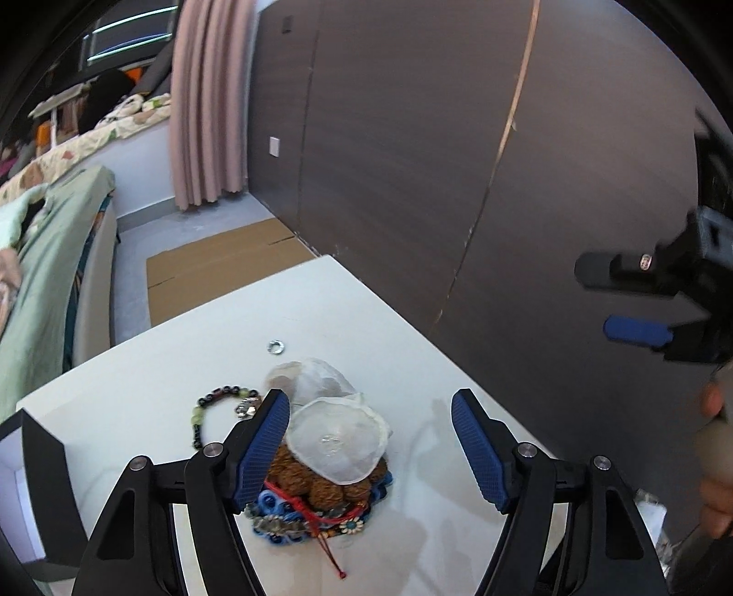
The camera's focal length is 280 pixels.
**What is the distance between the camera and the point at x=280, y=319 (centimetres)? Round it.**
25

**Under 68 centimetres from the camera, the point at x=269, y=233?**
No

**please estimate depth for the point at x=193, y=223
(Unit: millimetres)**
1192

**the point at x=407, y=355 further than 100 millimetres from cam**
Yes

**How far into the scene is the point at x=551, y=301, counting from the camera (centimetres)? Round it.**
45

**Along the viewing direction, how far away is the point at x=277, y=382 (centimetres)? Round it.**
17

